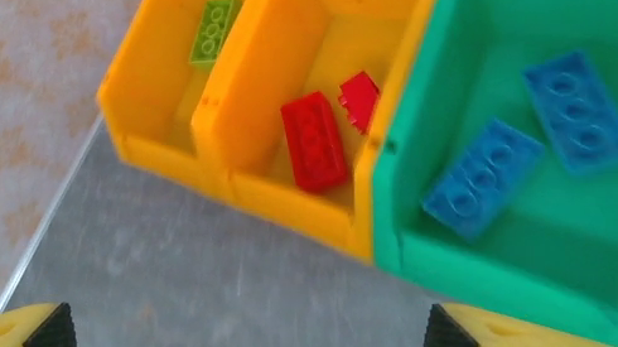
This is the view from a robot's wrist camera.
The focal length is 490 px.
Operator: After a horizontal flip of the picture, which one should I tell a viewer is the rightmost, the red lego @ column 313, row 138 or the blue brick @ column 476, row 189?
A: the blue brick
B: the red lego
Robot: B: the red lego
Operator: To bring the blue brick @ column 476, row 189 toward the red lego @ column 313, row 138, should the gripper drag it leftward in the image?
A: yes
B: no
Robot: A: yes
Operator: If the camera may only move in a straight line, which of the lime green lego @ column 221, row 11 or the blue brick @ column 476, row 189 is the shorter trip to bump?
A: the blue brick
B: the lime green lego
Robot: A: the blue brick
